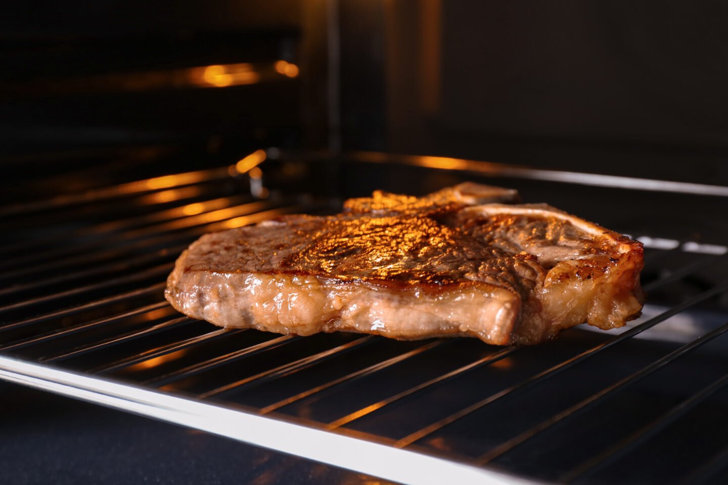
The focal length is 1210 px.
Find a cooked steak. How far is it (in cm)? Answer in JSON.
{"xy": [413, 271], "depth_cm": 53.1}
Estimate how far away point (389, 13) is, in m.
0.775
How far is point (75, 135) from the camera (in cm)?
68.7
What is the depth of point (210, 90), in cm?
75.3
